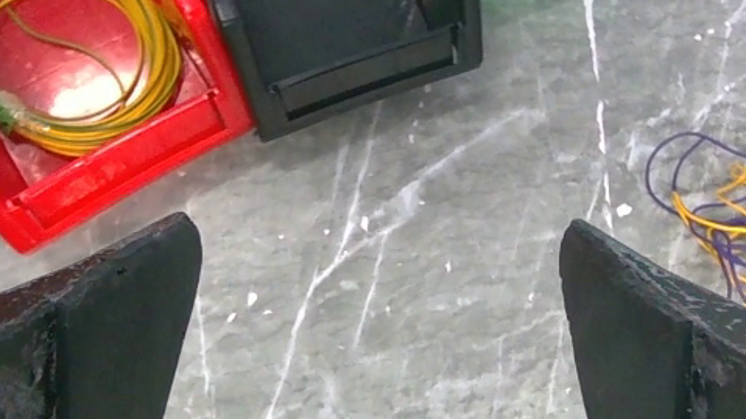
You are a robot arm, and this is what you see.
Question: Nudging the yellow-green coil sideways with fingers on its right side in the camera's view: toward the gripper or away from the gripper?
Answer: away from the gripper

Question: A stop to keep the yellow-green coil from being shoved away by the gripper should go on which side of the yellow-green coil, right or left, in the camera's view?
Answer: left

